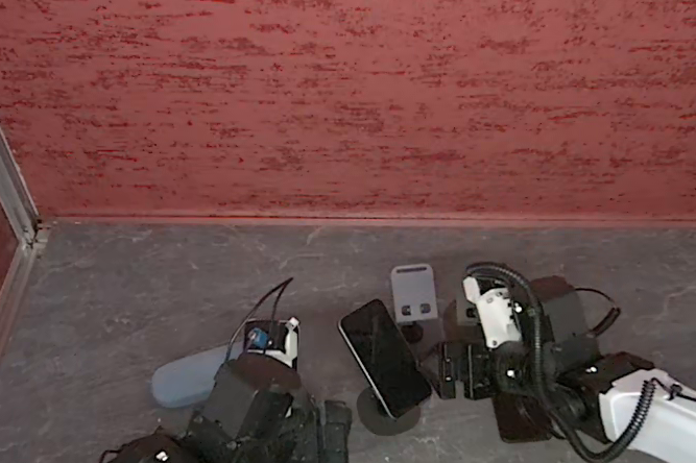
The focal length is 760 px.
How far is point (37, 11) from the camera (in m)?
0.977
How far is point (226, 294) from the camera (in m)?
1.152
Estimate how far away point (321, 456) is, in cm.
73.4
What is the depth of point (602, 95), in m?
1.072
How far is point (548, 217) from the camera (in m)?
1.267
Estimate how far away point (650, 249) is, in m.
1.211
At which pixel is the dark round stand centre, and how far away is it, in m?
(376, 416), 0.980 m
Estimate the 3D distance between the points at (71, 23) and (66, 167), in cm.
26.0
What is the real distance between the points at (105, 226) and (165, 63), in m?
0.325
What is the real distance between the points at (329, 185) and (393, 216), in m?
0.129
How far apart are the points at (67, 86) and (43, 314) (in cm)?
33.4
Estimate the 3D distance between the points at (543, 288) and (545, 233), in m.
0.512
